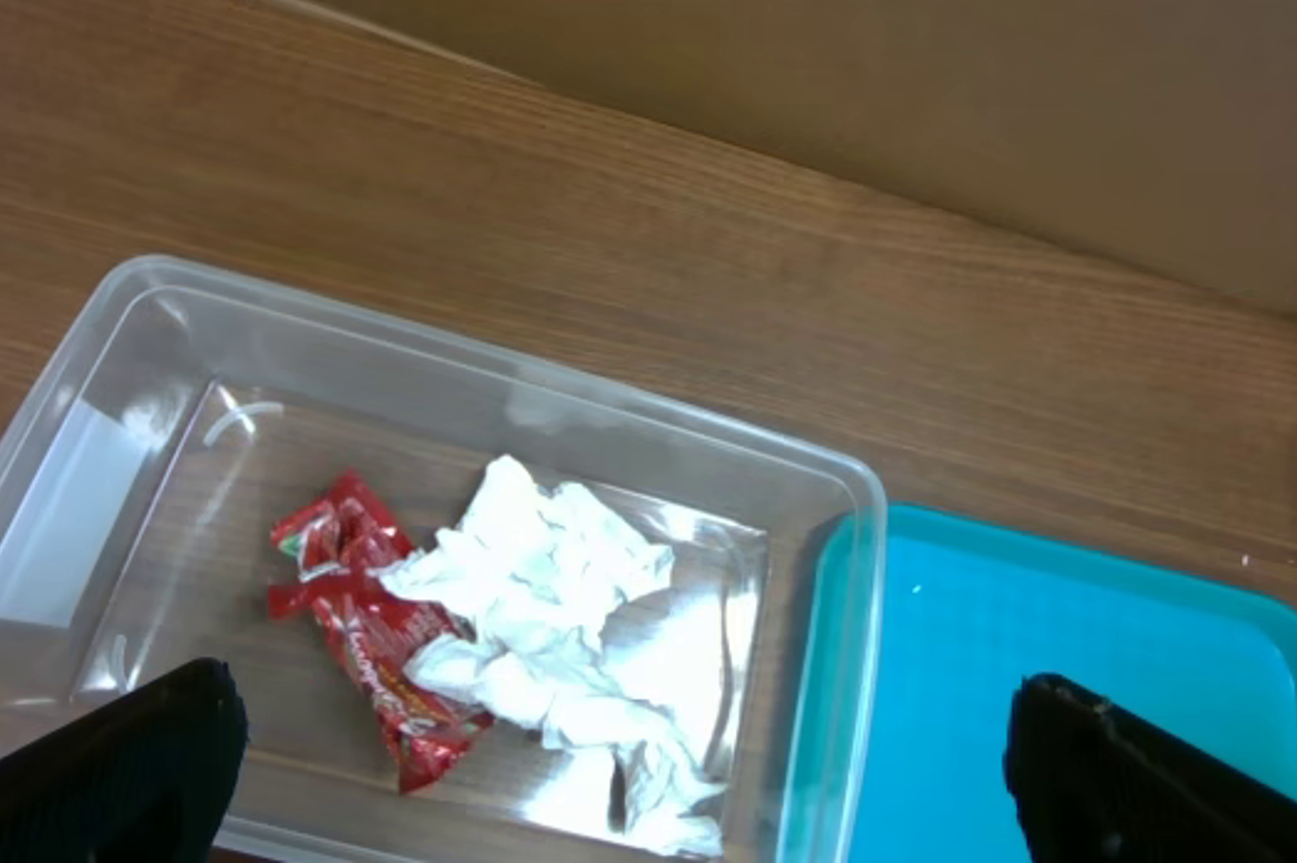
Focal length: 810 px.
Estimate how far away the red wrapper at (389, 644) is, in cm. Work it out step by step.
Real size ≈ 12.5 cm
Endpoints: (294, 515), (468, 750)
Size in the image = √((468 - 294)² + (750 - 515)²) = 292 px
Depth = focal length · real size / size in the image = 810 · 12.5 / 292 = 34.7 cm
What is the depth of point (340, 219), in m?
0.435
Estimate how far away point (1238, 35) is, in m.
0.357
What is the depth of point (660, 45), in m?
0.443
